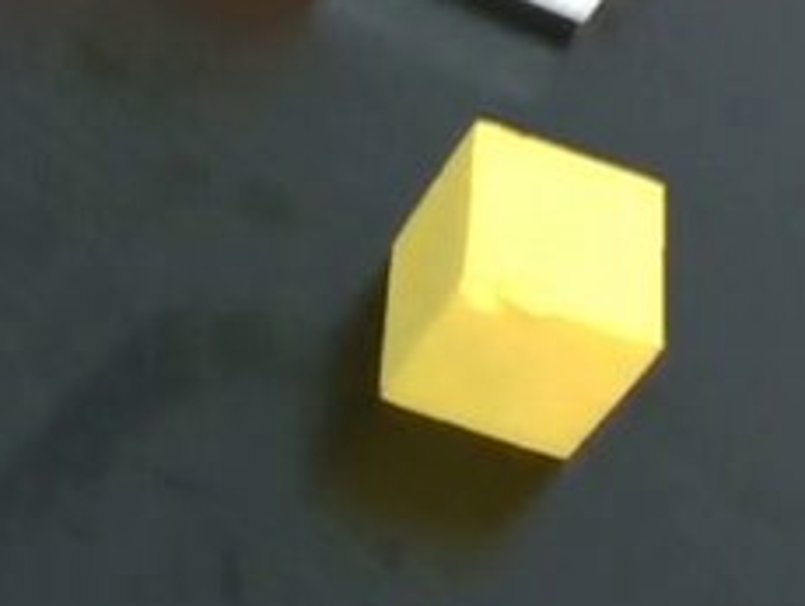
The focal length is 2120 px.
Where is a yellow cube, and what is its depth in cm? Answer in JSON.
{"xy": [523, 285], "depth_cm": 33.9}
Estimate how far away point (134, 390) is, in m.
0.345
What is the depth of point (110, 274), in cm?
35.8
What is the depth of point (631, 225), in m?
0.354
